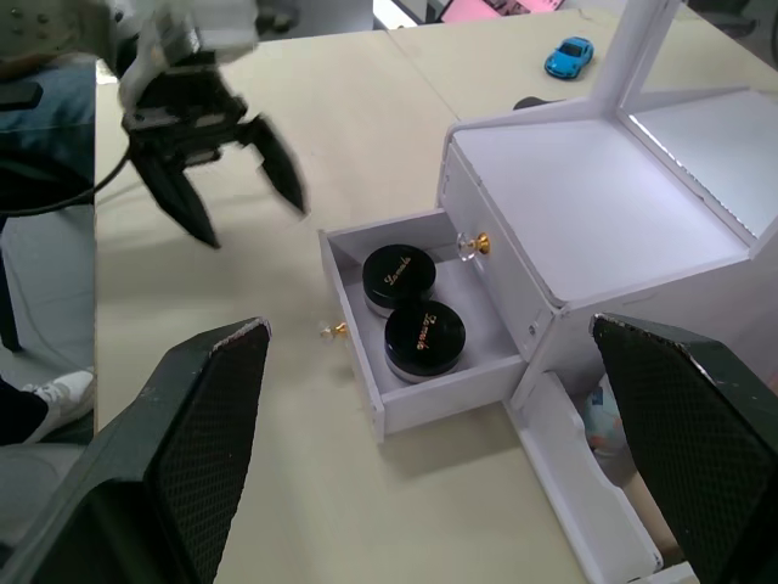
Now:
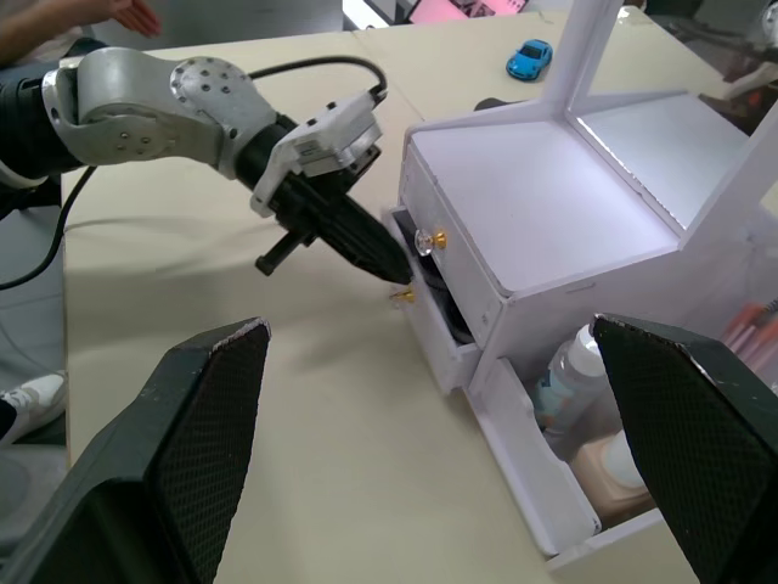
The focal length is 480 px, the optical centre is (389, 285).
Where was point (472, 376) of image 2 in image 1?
[514, 390]
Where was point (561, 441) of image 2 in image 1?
[609, 463]
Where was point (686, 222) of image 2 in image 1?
[757, 229]
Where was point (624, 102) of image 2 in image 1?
[680, 100]
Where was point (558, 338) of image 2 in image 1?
hidden
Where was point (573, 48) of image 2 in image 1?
[628, 42]
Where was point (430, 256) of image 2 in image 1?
[472, 261]
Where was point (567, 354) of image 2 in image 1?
hidden
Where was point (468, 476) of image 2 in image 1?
[508, 496]
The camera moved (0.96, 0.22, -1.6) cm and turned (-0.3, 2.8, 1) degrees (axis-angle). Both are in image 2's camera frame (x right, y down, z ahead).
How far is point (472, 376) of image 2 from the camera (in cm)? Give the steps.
Match in image 1: (514, 390)
Lens distortion: small
With the camera's turn undone = (514, 390) rotated by (0.3, -2.8, -1) degrees = (491, 384)
Disparity in x = 491 - 472 = 19 px
Pixels from centre = 491 - 389 = 102 px
Depth = (focal length × move right - pixels from centre × move ahead) / disparity = (480 × 0.96 - 102 × (-1.6)) / 19 = (460.8 - (-163.2)) / 19 = 624 / 19 = 32.8 cm
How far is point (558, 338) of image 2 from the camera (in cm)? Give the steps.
Match in image 1: hidden, so can't triangulate
Depth by eye ≈ 29.3 cm
